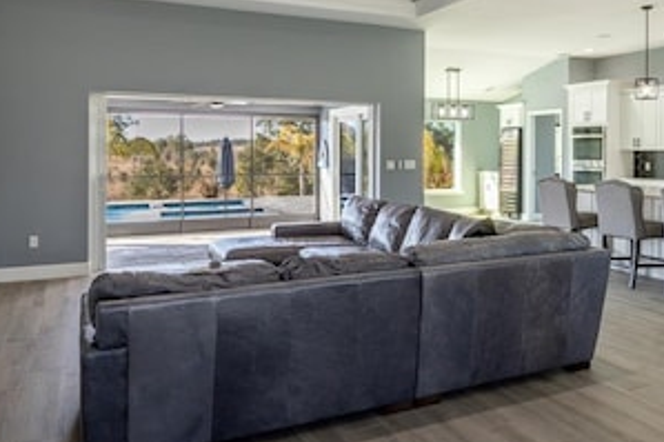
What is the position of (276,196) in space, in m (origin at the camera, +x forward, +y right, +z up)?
(11.97, -0.99, 0.50)

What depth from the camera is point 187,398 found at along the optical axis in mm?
2767

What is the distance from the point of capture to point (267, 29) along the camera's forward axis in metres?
7.27

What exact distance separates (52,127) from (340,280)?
4826 millimetres

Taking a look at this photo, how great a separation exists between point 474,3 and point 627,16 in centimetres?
193

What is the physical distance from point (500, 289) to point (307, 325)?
1.10 metres

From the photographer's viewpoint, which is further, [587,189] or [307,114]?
[307,114]

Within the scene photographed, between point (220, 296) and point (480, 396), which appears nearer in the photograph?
point (220, 296)

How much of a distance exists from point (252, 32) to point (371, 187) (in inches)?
95.5

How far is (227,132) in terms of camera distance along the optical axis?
1155 cm

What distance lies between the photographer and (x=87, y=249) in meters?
6.90

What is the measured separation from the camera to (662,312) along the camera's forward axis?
4.93 meters

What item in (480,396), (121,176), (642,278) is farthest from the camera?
(121,176)

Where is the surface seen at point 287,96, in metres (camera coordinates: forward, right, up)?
(7.47, -0.50, 1.50)

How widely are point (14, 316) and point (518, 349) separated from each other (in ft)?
13.0

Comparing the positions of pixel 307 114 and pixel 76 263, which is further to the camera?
pixel 307 114

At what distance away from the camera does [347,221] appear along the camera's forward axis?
20.6ft

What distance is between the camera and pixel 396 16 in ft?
23.7

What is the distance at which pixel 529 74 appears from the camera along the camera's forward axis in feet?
35.1

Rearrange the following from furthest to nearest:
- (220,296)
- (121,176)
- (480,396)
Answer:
(121,176)
(480,396)
(220,296)

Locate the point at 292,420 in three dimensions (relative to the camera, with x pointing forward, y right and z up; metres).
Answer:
(2.98, -0.16, -0.90)

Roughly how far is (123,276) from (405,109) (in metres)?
5.81

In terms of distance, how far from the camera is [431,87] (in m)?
11.9
